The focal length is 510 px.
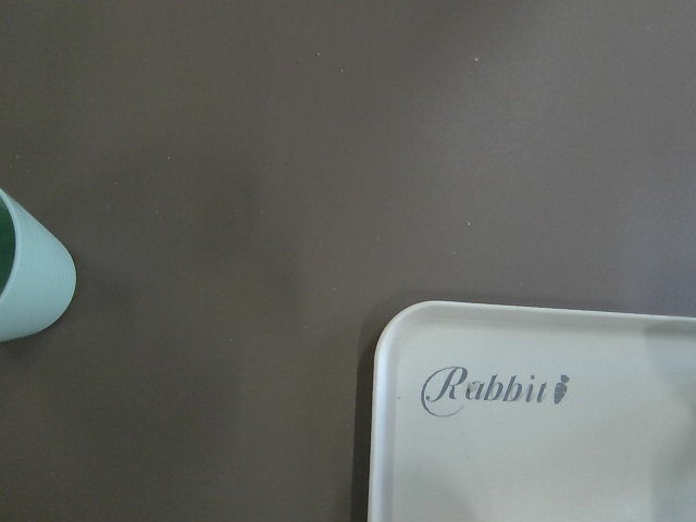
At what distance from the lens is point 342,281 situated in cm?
28.8

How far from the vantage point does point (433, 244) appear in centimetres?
29.8

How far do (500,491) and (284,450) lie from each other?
12.1cm

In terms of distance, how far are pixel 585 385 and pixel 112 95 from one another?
320 millimetres

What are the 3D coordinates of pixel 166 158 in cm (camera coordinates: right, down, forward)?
(-10.2, -6.0, 28.6)

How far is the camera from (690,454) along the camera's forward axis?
0.972 ft

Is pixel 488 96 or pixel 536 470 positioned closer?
pixel 536 470

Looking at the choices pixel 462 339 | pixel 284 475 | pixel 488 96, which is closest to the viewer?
pixel 284 475

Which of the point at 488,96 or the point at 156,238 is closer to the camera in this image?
the point at 156,238

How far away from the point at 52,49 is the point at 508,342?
1.018ft

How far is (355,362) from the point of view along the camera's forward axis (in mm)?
281

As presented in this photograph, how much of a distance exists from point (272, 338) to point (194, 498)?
0.09 meters

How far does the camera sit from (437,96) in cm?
31.4

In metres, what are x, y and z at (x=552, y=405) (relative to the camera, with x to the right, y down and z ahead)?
(0.117, 0.081, 0.290)

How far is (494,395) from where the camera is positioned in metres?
0.29

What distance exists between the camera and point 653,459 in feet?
0.96

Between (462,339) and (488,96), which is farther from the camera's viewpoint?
(488,96)

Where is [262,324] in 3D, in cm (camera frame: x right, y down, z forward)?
(-4.7, 3.3, 27.8)

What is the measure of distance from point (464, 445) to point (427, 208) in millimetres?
136

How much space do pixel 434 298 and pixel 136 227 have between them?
0.17 meters

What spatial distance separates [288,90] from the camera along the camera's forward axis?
301 mm

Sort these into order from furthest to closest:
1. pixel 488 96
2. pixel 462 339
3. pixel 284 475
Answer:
pixel 488 96 > pixel 462 339 > pixel 284 475

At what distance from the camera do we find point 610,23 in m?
0.34
